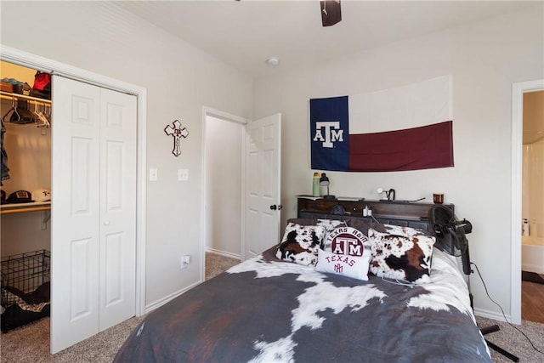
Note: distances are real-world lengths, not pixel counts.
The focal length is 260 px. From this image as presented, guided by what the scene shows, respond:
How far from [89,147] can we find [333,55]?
2657 millimetres

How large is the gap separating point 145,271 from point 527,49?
3.93 metres

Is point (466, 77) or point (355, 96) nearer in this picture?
point (466, 77)

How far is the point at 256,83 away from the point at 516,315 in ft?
12.4

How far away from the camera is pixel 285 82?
3.47 metres

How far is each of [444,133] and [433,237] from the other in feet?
3.66

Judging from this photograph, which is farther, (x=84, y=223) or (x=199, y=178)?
(x=199, y=178)

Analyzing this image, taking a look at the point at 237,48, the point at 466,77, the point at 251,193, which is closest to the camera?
the point at 466,77

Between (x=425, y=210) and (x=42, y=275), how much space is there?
4.04 metres

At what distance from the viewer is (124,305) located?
231 centimetres

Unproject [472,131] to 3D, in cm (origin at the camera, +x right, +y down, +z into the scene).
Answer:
(187, -47, 242)

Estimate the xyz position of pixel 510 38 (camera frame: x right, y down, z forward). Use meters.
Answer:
(2.09, -1.25, 2.27)

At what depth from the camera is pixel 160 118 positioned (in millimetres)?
2545

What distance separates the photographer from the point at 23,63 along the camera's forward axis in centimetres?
173

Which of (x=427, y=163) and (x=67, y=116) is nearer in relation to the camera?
(x=67, y=116)

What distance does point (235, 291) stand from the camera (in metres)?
1.54

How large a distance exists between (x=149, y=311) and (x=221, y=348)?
180 centimetres

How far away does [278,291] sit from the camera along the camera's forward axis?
1556 millimetres

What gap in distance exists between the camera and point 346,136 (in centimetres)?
301

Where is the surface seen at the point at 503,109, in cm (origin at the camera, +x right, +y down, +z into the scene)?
(205, -64, 230)

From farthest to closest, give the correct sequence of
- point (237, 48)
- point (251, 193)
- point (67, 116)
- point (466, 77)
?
point (251, 193) > point (237, 48) > point (466, 77) > point (67, 116)

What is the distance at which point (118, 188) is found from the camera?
226 centimetres

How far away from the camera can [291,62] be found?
3.20 metres
